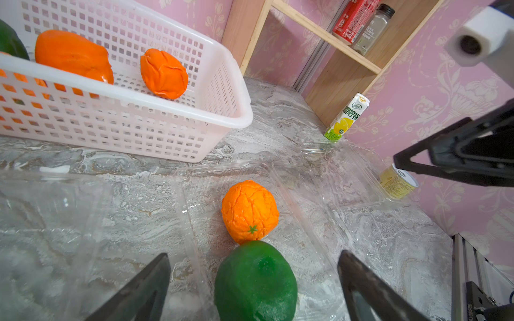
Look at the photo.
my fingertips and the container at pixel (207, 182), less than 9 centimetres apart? no
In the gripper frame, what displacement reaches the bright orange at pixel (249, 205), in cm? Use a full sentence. Shift 0.6 centimetres to the left, 4.0 centimetres down and 8.6 centimetres forward.
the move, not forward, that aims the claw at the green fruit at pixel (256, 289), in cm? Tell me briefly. Approximately 0.1 centimetres to the right and 6.1 centimetres down.
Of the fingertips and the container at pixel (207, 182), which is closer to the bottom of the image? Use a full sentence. The fingertips are closer to the bottom edge than the container at pixel (207, 182).
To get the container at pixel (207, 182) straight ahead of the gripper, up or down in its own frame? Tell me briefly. You'd move down.
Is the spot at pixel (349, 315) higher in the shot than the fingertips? No.
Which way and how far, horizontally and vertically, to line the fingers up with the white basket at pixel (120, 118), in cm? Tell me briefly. Slide 13.1 centimetres to the left and 4.1 centimetres up.
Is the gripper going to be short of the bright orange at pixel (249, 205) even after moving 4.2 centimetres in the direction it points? yes
